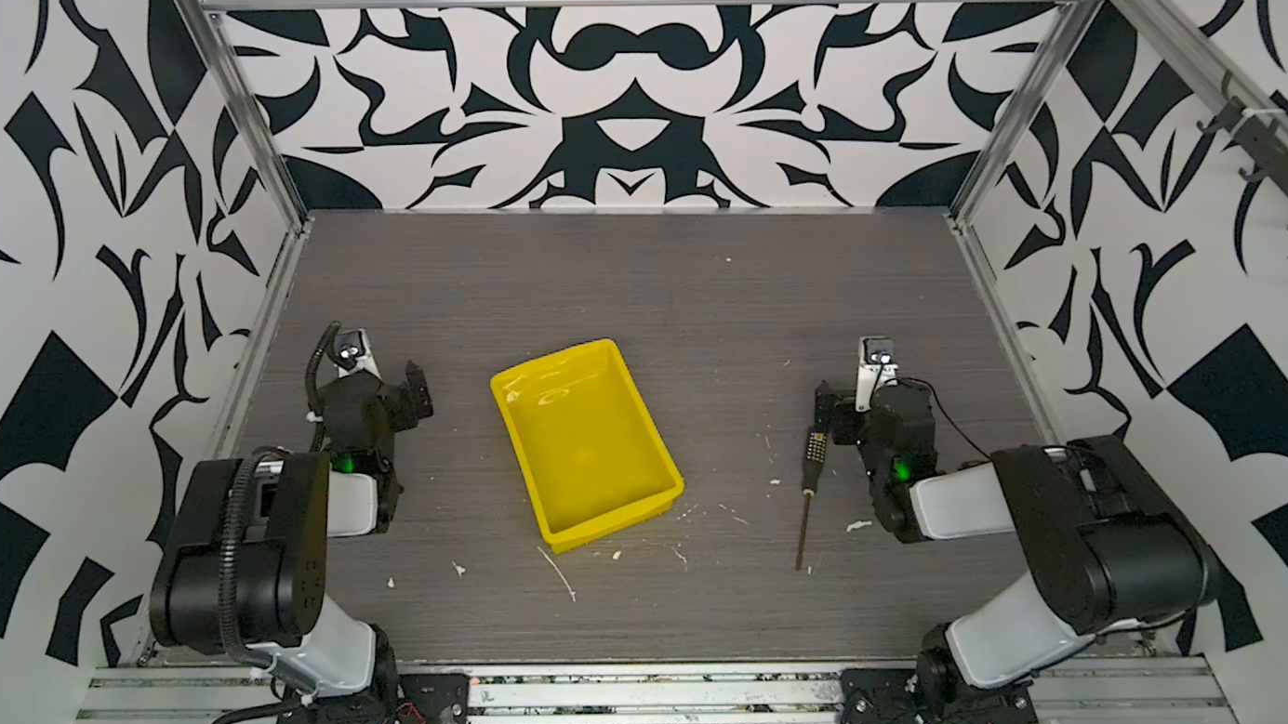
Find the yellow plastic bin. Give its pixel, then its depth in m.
(590, 457), 0.955 m
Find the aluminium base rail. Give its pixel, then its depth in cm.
(106, 711), 76.7 cm
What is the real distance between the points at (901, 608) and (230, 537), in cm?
73.6
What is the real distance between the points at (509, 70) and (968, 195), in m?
0.814
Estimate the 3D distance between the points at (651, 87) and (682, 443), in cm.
54.5
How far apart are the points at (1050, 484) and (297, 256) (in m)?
1.129
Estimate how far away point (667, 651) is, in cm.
79.6
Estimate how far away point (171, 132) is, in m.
0.936
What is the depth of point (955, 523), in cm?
64.9
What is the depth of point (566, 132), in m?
1.161
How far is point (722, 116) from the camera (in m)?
1.137
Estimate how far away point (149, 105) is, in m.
0.894
